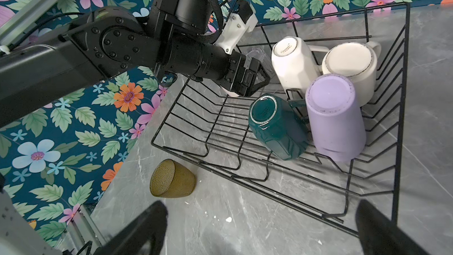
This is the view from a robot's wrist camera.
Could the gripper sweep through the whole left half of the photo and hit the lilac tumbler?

No

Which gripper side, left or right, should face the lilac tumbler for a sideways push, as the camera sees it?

Right

